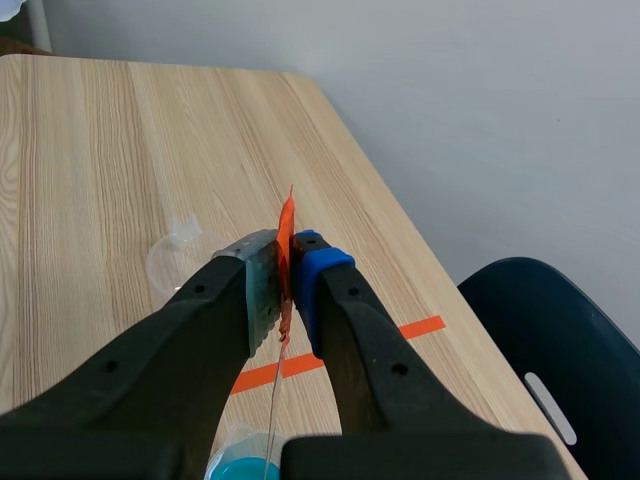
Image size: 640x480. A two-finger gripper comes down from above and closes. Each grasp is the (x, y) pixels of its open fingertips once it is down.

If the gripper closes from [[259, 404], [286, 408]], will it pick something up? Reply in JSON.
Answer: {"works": true}

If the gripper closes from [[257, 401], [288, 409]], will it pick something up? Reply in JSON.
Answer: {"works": true}

